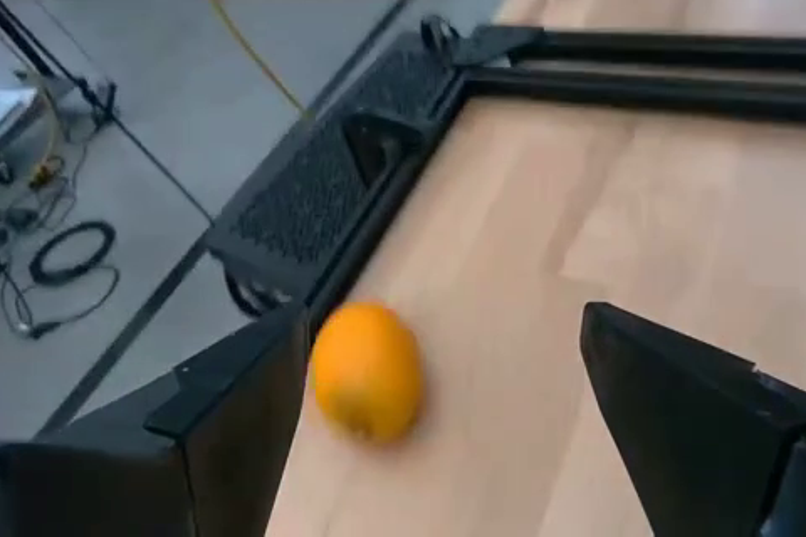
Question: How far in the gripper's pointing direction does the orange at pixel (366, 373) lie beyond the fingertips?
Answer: approximately 5.1 inches

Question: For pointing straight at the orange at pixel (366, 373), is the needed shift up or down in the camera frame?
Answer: down

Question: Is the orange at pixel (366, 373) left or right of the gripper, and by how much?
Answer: 1.1 inches left

